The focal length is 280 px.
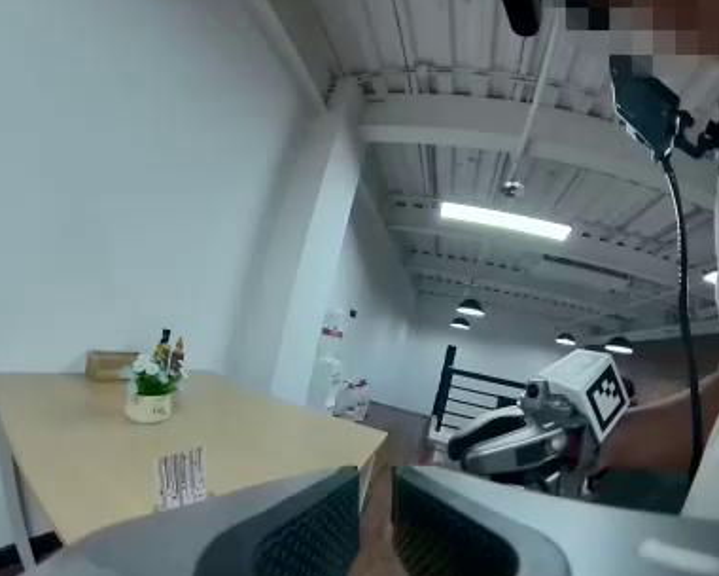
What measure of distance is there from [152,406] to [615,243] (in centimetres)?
434.6

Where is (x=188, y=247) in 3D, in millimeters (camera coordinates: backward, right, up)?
(-1214, -787, 200)

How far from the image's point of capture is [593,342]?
13.413 feet

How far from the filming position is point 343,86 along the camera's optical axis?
195.3 cm

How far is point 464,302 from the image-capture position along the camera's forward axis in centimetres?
414.6

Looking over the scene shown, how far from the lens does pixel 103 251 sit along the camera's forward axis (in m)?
0.84

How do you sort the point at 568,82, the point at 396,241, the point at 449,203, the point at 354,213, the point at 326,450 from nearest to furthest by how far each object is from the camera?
1. the point at 326,450
2. the point at 568,82
3. the point at 449,203
4. the point at 354,213
5. the point at 396,241

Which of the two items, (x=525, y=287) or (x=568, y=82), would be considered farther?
(x=525, y=287)

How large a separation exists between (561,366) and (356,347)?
10.603 feet

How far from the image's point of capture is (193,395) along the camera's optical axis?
3.130ft

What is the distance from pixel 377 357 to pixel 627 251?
12.192 ft

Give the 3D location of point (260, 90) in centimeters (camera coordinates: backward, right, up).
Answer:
(-142.6, -55.4, 112.4)

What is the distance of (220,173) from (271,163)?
40.7 cm

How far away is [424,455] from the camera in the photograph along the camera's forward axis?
106.80 inches

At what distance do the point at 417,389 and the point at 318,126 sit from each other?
12.333 ft

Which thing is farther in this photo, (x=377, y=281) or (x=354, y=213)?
(x=377, y=281)

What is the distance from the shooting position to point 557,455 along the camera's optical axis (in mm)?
222

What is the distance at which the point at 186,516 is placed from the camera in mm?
63

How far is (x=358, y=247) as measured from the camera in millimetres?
3119

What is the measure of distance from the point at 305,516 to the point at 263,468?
26.49 inches

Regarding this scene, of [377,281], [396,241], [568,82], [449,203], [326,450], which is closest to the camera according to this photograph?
[326,450]

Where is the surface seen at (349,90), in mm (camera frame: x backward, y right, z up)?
(-1931, -80, 1470)
